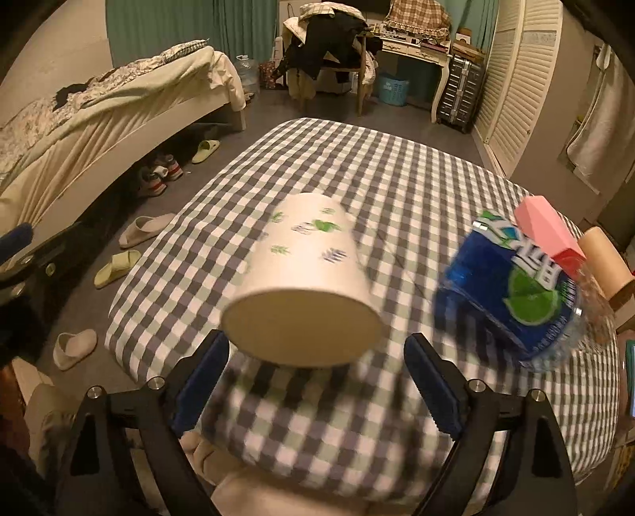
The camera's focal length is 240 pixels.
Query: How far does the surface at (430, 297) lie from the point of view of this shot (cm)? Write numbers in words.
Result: Sixteen centimetres
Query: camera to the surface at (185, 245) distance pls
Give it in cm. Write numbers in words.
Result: Eighteen centimetres
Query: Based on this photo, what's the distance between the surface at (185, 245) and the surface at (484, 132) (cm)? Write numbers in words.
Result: Two hundred nineteen centimetres
